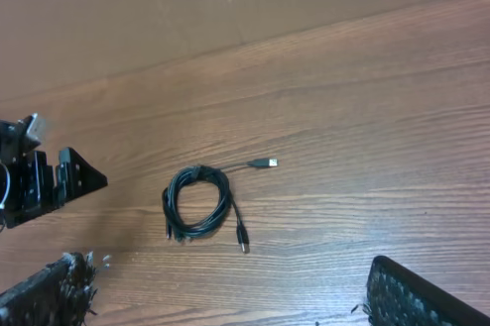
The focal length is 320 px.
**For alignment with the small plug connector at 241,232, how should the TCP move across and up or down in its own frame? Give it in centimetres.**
1.0 cm right, 24.3 cm down.

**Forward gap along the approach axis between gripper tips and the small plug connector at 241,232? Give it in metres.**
0.324 m.

